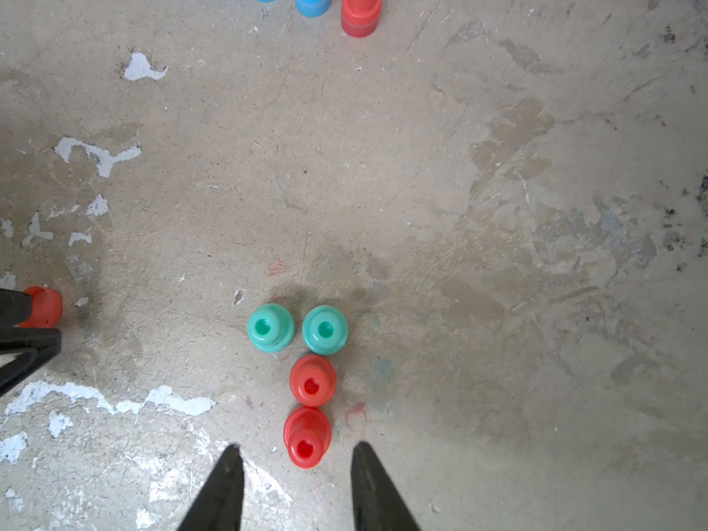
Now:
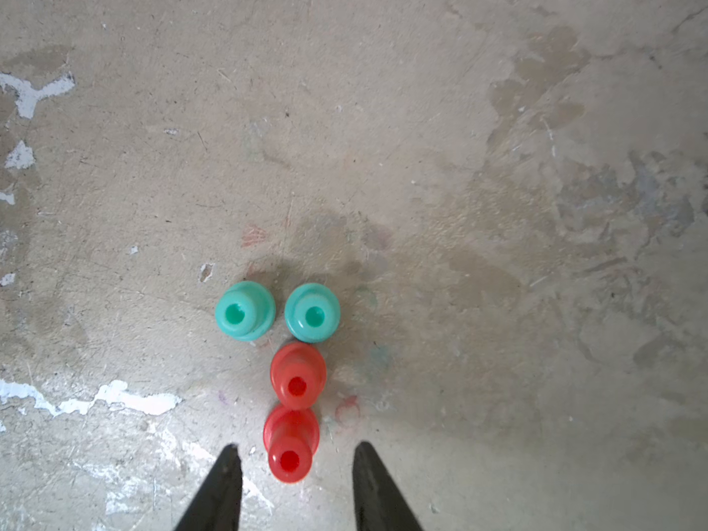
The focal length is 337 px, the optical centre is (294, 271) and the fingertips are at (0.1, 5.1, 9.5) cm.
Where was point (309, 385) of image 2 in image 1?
[321, 387]
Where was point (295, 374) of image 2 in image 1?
[310, 376]
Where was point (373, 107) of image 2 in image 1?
[374, 165]
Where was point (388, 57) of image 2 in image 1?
[385, 126]
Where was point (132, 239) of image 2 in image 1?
[180, 270]
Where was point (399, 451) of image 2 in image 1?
[401, 454]
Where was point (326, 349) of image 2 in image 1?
[337, 362]
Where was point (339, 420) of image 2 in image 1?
[349, 425]
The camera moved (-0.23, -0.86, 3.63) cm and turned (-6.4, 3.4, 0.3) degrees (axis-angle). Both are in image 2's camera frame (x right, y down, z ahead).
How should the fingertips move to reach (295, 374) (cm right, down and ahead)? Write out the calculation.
Match in image 1: (310, 376)
Lens distortion: small
With the camera's turn undone = (310, 376) rotated by (6.4, -3.4, -0.3) degrees = (290, 336)
Shift in y = 336 − 374 = -38 px
Pixels from centre = 336 − 271 = 65 px
Depth = (focal length × move down − pixels from centre × move ahead) ÷ shift = (337 × (-0.86) − 65 × 3.63) ÷ (-38) = (-289.82 − 235.95) ÷ (-38) = -525.77 ÷ (-38) = 13.8 cm
Right of the camera ≈ 0.0 cm
Down from the camera ≈ 3.9 cm
Offset = (right, down, depth) − fingertips = (0.0, 3.9, 13.8) − (0.1, 5.1, 9.5) = (-0.1, -1.2, 4.3) cm
Between the fingers? no
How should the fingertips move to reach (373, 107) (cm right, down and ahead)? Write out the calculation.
Match in image 1: (374, 165)
Lens distortion: small
With the camera's turn undone = (374, 165) rotated by (6.4, -3.4, -0.3) degrees = (355, 123)
Shift in x = 355 − 373 = -18 px
Pixels from centre = 355 − 294 = 61 px
Depth = (focal length × move right − pixels from centre × move ahead) ÷ shift = (337 × (-0.23) − 61 × 3.63) ÷ (-18) = (-77.51 − 221.43) ÷ (-18) = -298.94 ÷ (-18) = 16.6 cm
Right of the camera ≈ 3.9 cm
Down from the camera ≈ -7.5 cm
Offset = (right, down, depth) − fingertips = (3.9, -7.5, 16.6) − (0.1, 5.1, 9.5) = (3.8, -12.6, 7.1) cm
Between the fingers? no
